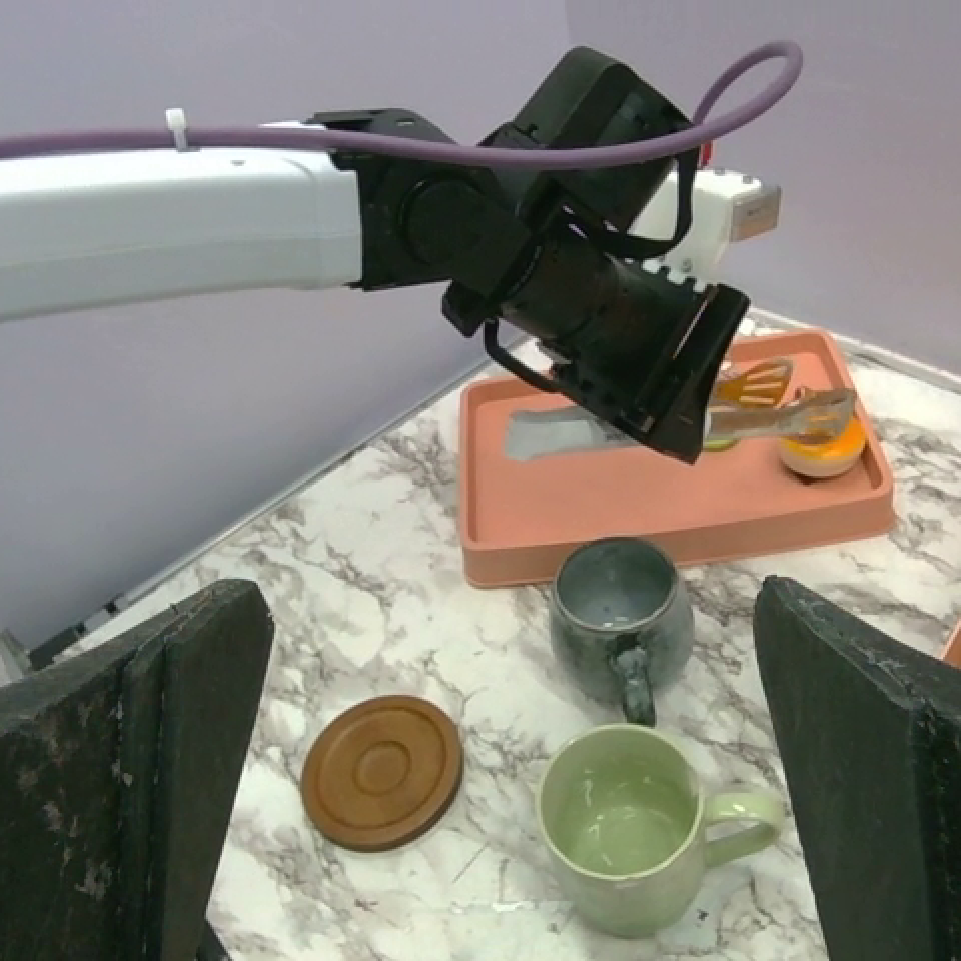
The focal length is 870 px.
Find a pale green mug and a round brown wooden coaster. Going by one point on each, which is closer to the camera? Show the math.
Pale green mug: at (629, 811), depth ≈ 51.1 cm
Round brown wooden coaster: at (381, 769), depth ≈ 57.9 cm
Depths: 51.1 < 57.9
Closer: pale green mug
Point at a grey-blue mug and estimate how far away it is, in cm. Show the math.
Pixel: (617, 589)
Opposite edges: (584, 690), (657, 548)
Size in the image = √((657 - 584)² + (690 - 548)²) = 160 px
Physical size ≈ 10.4 cm
Depth = focal length · physical size / size in the image = 870 · 10.4 / 160 = 56.5 cm
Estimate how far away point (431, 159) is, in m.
0.338
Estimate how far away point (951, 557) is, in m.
0.633
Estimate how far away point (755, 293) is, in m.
0.900
